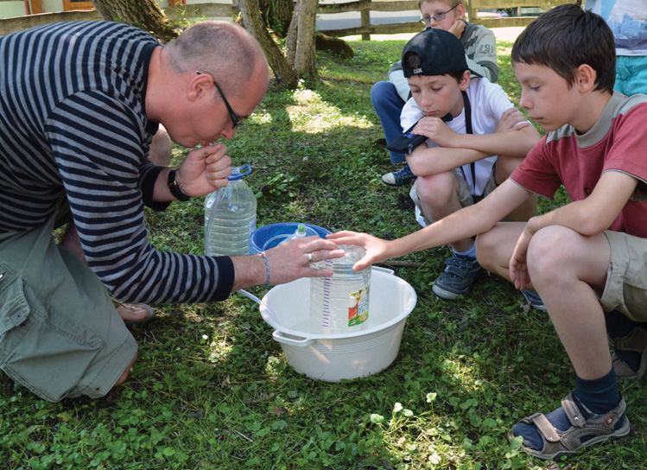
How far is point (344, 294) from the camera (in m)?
2.379
